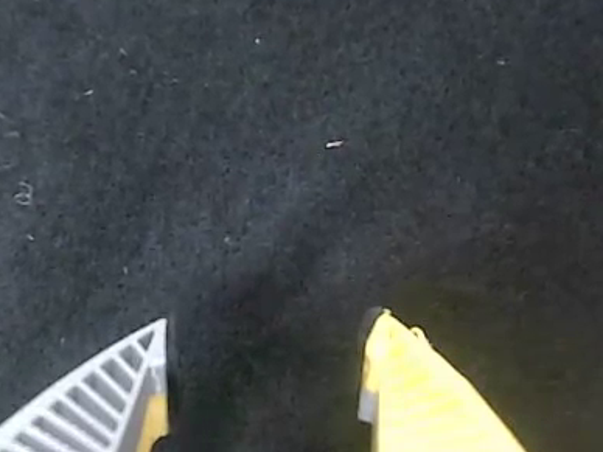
Is the surface at x=223, y=219 located more distant from the camera compared to the surface at x=434, y=393? (yes/no)
yes

Tell me if the surface at x=94, y=69 is nearer to the camera than 0.25m. (yes/no)
yes

Say how far the surface at x=187, y=401 is from the surface at x=513, y=333. Use metres.
roughly 0.070m

distance camera the surface at x=513, y=333
Use metres.
roughly 0.155m

what's the real distance the surface at x=272, y=387 to the surface at x=94, y=69
Use metres.
roughly 0.076m

how far away is the surface at x=359, y=272 from the surface at x=223, y=219
Use metres.
roughly 0.031m

